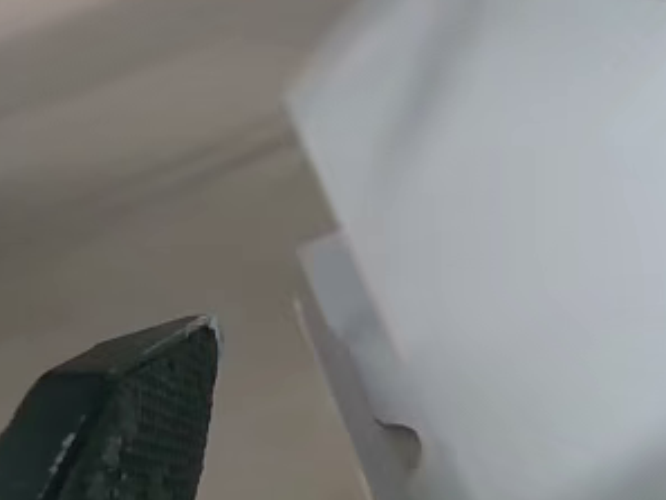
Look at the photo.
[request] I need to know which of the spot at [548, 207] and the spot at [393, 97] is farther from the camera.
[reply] The spot at [393, 97] is the farther one.
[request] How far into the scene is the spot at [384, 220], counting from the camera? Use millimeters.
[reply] Roughly 144 millimeters.
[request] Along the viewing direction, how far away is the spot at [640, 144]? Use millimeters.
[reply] Roughly 108 millimeters.
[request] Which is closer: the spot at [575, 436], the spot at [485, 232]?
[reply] It looks like the spot at [575, 436] is nearer.
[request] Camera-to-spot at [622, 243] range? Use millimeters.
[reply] 101 millimeters from the camera.
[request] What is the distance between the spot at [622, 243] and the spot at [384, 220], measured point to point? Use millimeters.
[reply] They're about 50 millimeters apart.
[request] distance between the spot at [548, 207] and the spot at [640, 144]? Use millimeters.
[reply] I'd say 14 millimeters.
